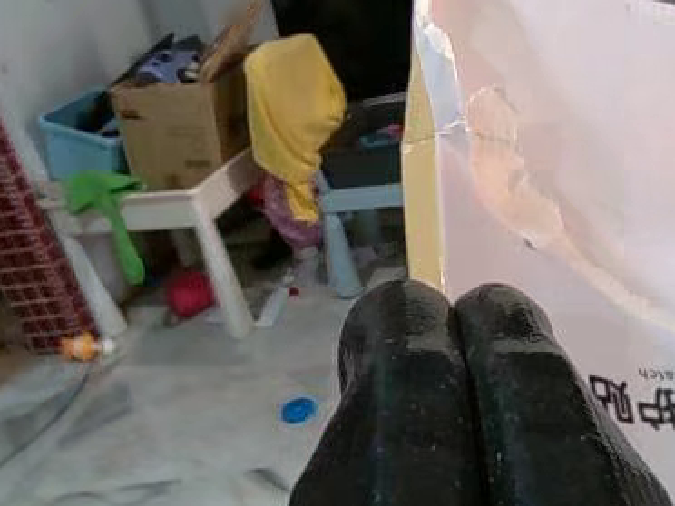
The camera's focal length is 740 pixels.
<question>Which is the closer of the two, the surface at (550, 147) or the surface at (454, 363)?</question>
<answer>surface at (454, 363)</answer>
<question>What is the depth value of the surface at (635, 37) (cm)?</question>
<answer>16.2</answer>
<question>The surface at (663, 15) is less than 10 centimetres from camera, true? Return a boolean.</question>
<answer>False</answer>
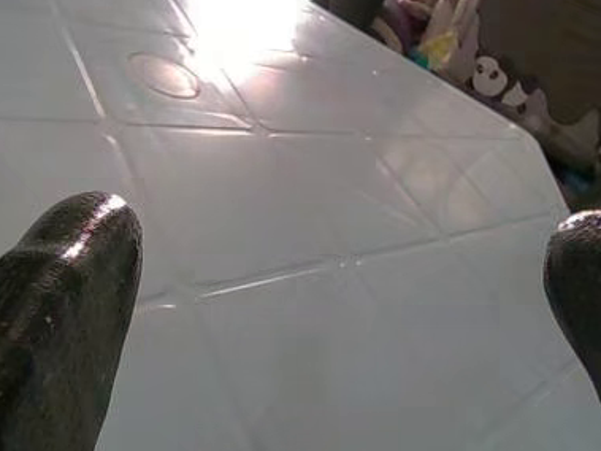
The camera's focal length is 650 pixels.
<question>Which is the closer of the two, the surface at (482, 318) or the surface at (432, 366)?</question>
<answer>surface at (432, 366)</answer>
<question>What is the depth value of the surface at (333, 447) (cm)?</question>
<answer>23.6</answer>
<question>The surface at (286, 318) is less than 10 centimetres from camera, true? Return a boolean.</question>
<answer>False</answer>
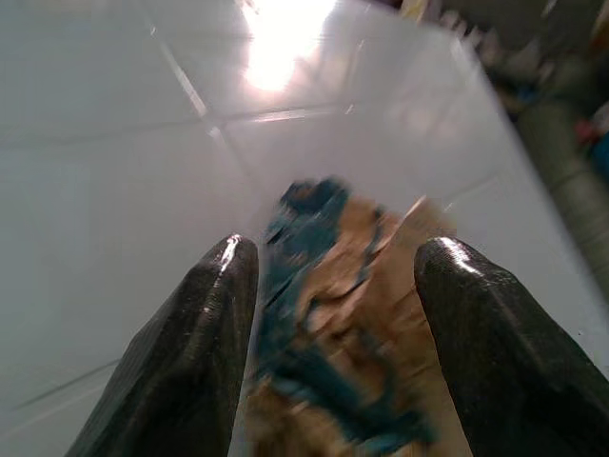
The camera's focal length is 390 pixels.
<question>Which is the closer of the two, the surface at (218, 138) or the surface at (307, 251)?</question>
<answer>surface at (307, 251)</answer>
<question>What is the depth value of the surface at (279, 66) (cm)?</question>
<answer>29.8</answer>
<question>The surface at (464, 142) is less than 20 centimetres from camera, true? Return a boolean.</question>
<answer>False</answer>
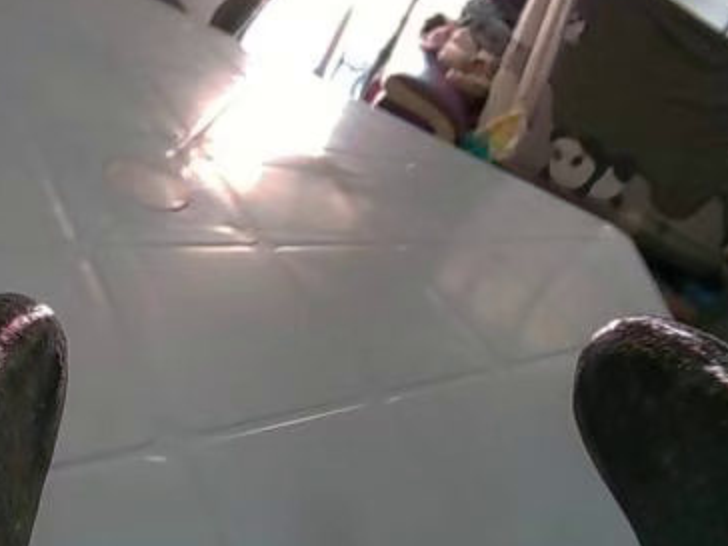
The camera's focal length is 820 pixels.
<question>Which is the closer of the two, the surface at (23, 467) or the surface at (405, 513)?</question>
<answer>surface at (23, 467)</answer>
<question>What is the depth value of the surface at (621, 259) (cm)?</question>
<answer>70.8</answer>
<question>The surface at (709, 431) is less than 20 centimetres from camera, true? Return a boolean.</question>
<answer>True</answer>
